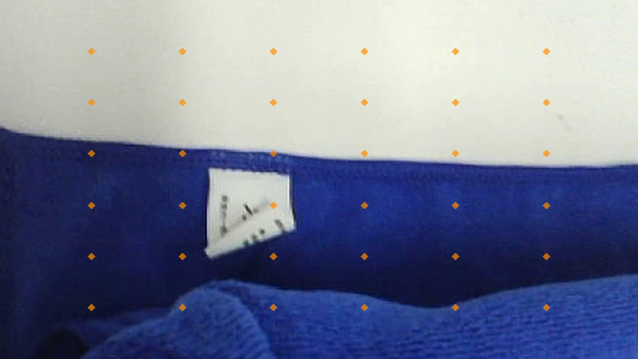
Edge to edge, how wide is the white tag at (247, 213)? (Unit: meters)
0.025 m
